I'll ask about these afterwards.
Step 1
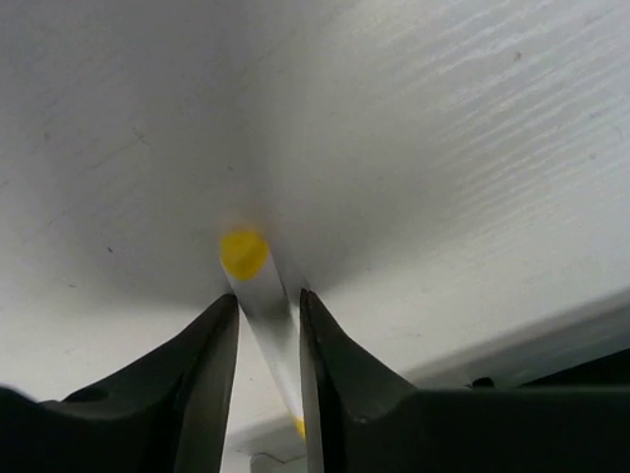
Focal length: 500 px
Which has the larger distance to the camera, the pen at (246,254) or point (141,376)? The pen at (246,254)
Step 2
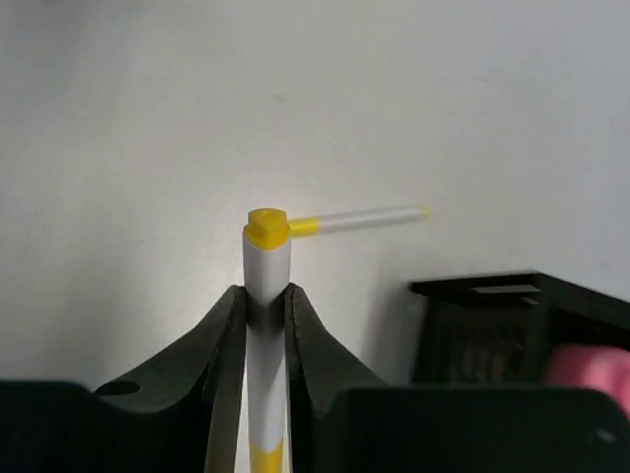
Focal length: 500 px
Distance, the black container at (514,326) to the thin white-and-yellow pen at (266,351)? About 0.179 m
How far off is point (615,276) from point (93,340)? About 0.442 m
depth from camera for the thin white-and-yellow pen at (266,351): About 0.150 m
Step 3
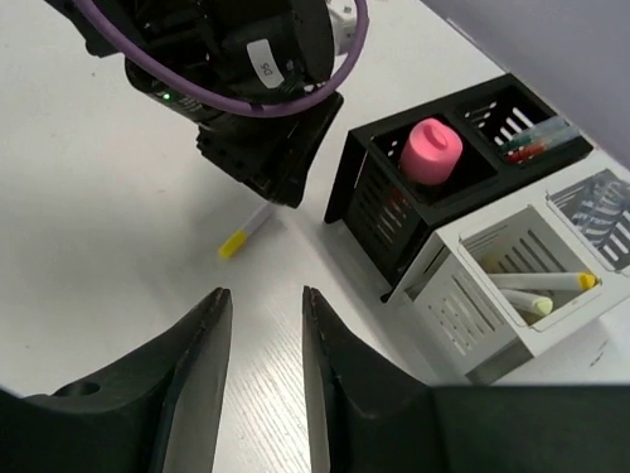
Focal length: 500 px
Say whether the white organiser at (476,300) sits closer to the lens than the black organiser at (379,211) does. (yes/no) Yes
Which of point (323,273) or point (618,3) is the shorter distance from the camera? Point (323,273)
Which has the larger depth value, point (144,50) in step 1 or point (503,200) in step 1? Point (503,200) in step 1
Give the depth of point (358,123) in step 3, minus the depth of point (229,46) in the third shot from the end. 0.509 m
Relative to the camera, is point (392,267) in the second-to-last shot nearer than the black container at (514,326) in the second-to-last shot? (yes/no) No
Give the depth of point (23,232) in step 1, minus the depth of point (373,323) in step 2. -0.254 m
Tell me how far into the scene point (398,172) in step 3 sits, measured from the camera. About 0.387 m
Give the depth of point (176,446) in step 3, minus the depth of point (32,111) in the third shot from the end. -0.020 m
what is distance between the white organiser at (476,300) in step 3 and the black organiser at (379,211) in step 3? About 0.116 m
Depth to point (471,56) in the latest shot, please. About 0.708 m
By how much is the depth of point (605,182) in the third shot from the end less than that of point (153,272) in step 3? 0.329 m
